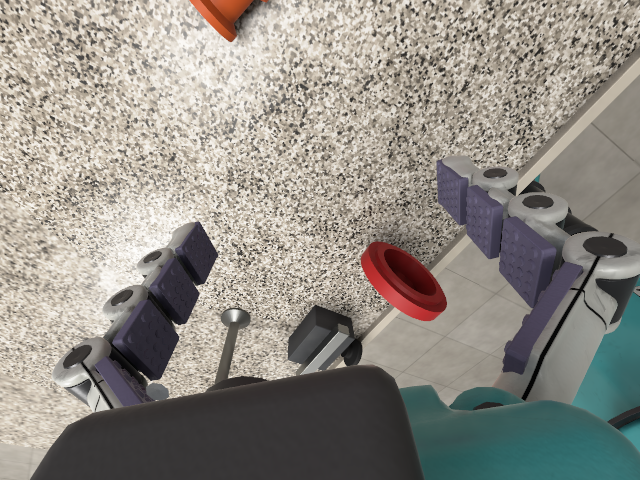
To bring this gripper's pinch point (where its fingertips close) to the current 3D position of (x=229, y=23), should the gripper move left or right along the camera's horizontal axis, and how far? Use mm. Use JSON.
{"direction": "left", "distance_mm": 93}

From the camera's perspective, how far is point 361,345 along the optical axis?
2.073ft

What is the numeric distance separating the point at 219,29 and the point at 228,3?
25 millimetres

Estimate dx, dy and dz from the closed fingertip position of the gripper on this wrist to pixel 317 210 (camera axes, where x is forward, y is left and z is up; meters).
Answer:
(0.340, 0.003, 0.034)

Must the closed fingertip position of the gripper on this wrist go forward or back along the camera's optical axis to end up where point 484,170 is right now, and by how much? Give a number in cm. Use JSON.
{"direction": "back", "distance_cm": 3.4}

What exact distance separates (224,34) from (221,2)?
2.6cm

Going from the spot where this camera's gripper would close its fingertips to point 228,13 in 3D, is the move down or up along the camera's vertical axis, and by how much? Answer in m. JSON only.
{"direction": "up", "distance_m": 0.215}

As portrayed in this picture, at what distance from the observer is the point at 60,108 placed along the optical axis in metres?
0.39

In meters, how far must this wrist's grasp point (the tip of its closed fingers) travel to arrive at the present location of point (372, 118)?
0.32

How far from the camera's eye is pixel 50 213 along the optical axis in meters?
0.47

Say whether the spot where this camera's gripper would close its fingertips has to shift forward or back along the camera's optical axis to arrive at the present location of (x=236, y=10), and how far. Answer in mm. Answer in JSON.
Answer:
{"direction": "forward", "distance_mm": 156}

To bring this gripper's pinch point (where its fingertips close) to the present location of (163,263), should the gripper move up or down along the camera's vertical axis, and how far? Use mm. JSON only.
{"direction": "down", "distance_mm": 24}

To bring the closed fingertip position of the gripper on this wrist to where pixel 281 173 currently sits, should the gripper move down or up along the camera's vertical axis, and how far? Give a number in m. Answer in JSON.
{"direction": "up", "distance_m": 0.086}

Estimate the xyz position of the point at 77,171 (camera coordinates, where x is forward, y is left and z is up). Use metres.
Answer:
(0.435, 0.353, 0.100)

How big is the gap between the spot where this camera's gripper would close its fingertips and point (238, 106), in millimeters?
316

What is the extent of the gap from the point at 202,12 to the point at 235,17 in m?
0.04

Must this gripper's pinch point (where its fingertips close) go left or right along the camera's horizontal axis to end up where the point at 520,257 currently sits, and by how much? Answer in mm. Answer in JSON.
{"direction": "right", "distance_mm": 59}

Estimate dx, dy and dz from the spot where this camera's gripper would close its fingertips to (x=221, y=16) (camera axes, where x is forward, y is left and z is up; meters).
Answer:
(0.151, 0.098, 0.209)

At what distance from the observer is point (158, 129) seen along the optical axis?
1.340 feet

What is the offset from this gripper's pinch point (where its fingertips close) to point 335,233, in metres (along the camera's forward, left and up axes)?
(0.367, -0.028, -0.003)
